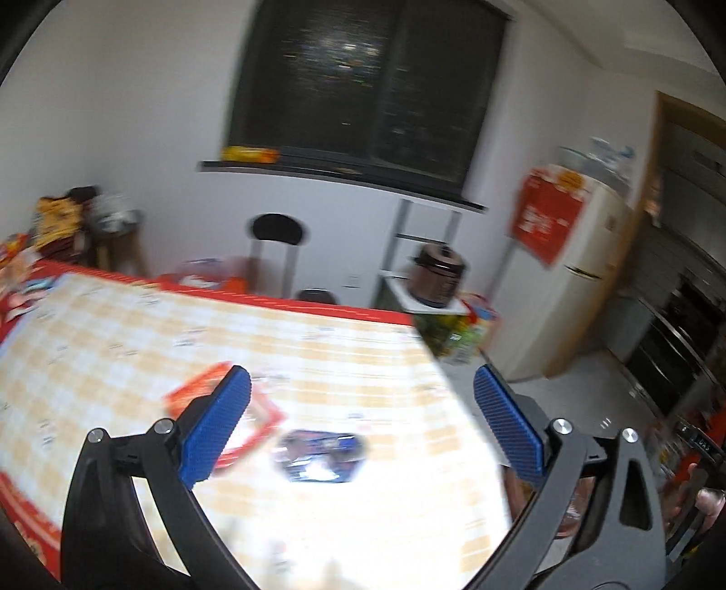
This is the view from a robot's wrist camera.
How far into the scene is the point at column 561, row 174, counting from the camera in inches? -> 46.8 inches.
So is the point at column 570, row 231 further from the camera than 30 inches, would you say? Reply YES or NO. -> YES.
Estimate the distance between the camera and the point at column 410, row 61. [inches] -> 43.8 inches.
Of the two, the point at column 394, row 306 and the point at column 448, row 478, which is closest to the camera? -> The point at column 448, row 478.
